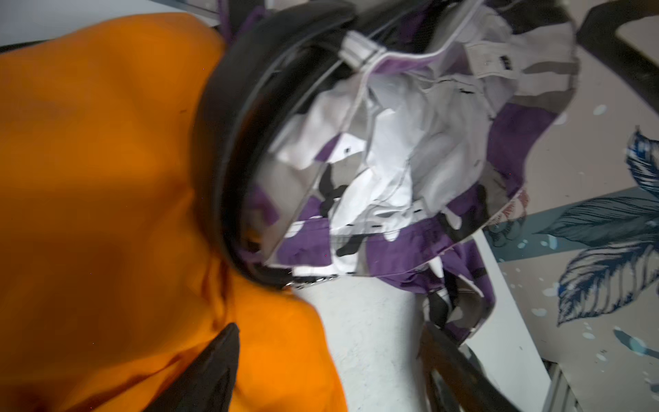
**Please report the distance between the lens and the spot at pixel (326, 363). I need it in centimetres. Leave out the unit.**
21.1

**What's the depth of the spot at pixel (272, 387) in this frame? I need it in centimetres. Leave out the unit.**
17.7

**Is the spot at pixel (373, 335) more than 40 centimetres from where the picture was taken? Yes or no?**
No

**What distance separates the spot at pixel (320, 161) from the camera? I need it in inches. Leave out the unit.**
4.3

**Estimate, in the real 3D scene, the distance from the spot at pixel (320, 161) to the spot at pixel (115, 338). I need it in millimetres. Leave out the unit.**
133

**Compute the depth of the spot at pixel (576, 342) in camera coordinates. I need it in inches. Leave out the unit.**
18.9

